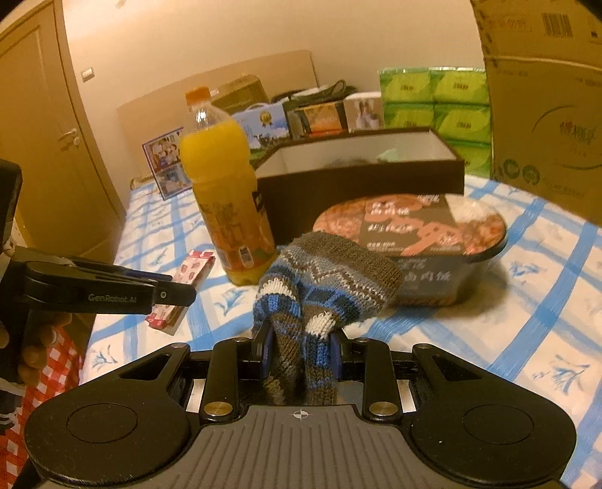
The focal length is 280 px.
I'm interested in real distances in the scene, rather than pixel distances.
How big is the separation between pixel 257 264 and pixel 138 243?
0.447 metres

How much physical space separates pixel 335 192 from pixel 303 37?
1.908 meters

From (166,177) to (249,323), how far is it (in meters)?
0.787

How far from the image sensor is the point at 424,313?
0.916ft

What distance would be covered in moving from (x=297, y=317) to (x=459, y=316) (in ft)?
0.713

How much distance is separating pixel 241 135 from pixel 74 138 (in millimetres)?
1763

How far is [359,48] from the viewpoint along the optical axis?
123.6 centimetres

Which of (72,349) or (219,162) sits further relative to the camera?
(72,349)

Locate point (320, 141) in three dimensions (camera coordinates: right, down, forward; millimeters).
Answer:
(43, -258, 577)

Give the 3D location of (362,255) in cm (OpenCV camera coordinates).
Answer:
(3.5, -0.3, 15.6)

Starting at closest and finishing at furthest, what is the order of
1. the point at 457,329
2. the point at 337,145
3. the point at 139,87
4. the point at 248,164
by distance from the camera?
1. the point at 457,329
2. the point at 248,164
3. the point at 337,145
4. the point at 139,87

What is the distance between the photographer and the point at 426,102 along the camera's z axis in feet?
1.683

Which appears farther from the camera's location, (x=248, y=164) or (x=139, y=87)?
(x=139, y=87)

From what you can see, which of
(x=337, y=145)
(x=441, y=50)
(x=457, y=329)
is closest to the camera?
(x=457, y=329)

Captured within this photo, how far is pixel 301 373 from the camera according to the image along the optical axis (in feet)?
0.381

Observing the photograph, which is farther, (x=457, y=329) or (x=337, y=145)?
(x=337, y=145)

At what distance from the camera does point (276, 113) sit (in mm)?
847

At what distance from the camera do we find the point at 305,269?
0.155 meters

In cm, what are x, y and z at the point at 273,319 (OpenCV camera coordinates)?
(-1.3, 2.9, 13.3)

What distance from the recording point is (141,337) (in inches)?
13.65

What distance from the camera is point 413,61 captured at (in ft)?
3.288

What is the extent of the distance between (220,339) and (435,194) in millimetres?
334

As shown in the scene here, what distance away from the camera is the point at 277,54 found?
1.540 metres
